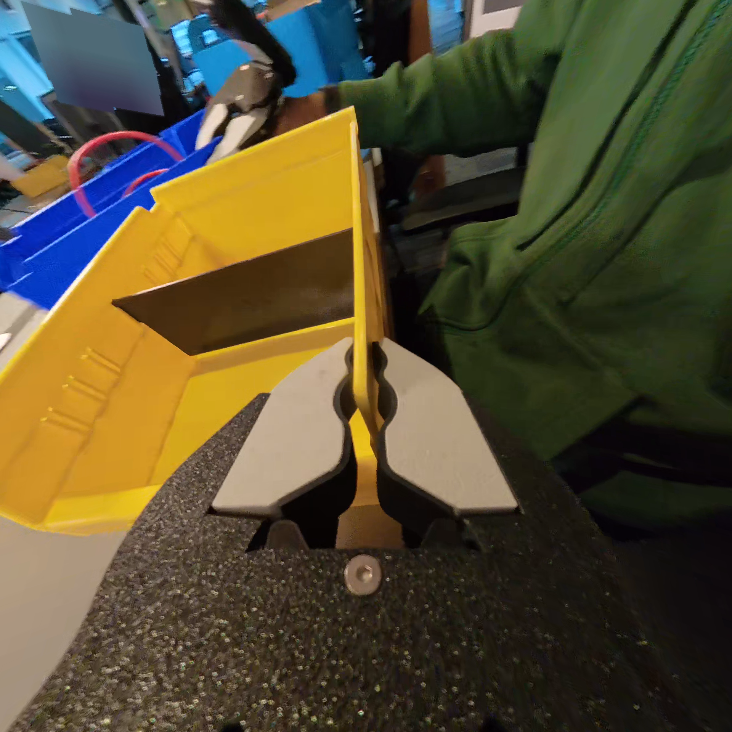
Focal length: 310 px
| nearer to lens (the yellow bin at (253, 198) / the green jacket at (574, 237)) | the green jacket |
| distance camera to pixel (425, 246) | 152.9 cm |
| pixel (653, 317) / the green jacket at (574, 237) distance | 7.6 cm |
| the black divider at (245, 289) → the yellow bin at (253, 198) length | 13.0 cm |
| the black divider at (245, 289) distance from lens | 22.9 cm |
